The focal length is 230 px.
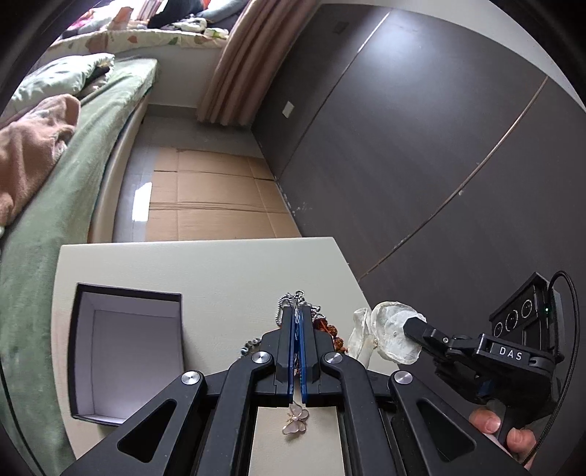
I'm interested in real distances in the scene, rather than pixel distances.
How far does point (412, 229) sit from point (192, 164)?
3.414 ft

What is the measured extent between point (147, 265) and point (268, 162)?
1.24 m

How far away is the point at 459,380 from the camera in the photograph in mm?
149

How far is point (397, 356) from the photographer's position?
159 mm

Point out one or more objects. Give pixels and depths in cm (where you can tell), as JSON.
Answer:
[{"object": "cream table", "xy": [220, 264], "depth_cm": 27.3}, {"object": "open black box", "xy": [128, 344], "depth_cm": 16.2}, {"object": "silver ball chain", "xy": [293, 299]}, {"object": "dark wall", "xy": [421, 165], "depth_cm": 55.9}, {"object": "butterfly brooch", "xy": [296, 423], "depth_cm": 19.1}]

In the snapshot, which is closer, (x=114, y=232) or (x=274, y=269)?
(x=274, y=269)

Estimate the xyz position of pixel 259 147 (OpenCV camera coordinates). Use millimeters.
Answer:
(-244, -734, 1408)

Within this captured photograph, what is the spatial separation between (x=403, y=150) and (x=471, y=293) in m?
0.47

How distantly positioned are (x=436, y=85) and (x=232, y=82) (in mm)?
1175

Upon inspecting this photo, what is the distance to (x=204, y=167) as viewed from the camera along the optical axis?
3.425 ft

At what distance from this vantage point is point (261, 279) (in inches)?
11.40

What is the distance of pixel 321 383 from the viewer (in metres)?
0.07

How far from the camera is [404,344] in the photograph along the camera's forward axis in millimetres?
161

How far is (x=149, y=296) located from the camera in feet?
0.53

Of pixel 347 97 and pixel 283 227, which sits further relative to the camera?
pixel 283 227

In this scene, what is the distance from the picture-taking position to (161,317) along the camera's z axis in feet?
0.65

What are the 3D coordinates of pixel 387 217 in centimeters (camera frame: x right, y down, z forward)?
(29.9, -12.2, 68.0)
